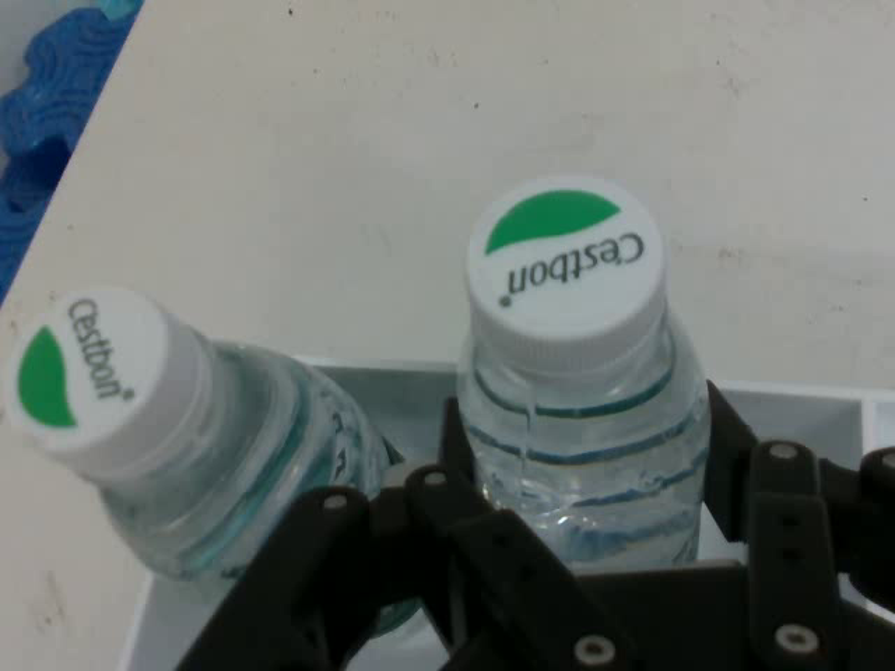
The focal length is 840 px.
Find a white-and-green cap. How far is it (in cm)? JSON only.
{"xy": [106, 380], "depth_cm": 14.8}
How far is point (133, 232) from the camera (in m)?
0.43
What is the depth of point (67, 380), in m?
0.15
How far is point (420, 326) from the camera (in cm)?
36.5
